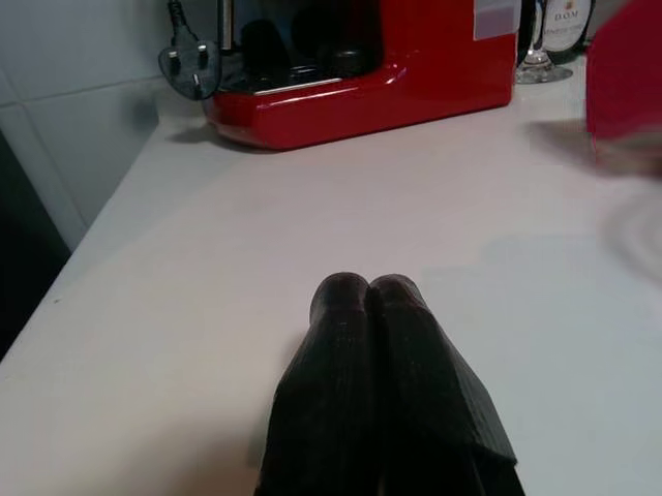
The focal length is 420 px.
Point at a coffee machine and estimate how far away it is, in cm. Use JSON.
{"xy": [364, 66], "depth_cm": 31.0}
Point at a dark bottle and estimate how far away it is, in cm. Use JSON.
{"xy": [569, 16], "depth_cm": 40.8}
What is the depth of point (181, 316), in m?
0.159
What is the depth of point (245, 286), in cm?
17.0
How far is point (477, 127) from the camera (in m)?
0.299
